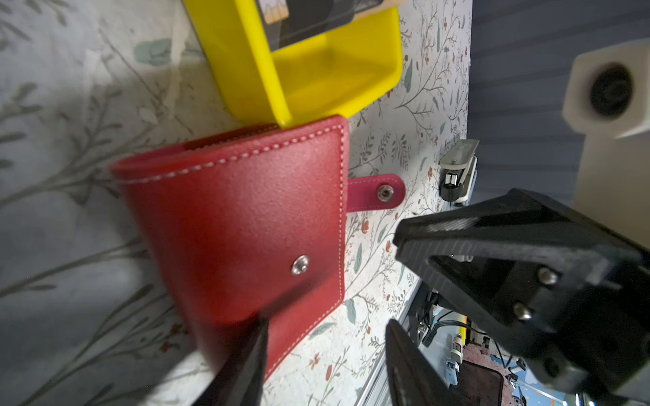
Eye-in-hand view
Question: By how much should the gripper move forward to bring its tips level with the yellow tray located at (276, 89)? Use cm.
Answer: 0.8 cm

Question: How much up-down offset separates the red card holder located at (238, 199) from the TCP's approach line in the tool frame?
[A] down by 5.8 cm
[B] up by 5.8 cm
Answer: B

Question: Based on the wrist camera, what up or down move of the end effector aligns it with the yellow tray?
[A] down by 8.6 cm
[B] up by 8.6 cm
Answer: B

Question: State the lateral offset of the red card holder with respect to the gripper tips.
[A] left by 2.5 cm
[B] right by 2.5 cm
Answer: A

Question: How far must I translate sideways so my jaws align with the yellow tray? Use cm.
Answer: left by 1.3 cm

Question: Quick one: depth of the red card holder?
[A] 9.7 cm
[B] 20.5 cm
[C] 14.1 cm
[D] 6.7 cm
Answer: D

